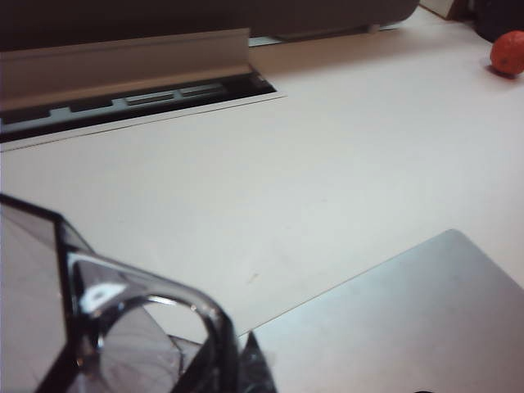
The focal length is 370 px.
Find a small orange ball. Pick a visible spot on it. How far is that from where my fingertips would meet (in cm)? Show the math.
Where the fingertips would meet: at (232, 346), depth ≈ 9.5 cm
Small orange ball: at (508, 51), depth ≈ 71.4 cm
Ahead = object depth − fingertip depth = 71.4 − 9.5 = 61.9 cm
Right of the fingertips ≈ 46.8 cm
Down from the fingertips ≈ -31.9 cm
Distance = √(ahead² + right² + down²) = √(61.9² + 46.8² + (-31.9)²) = 83.9 cm
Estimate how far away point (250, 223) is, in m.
0.384
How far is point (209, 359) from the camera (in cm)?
8.9
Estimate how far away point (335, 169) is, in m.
0.465
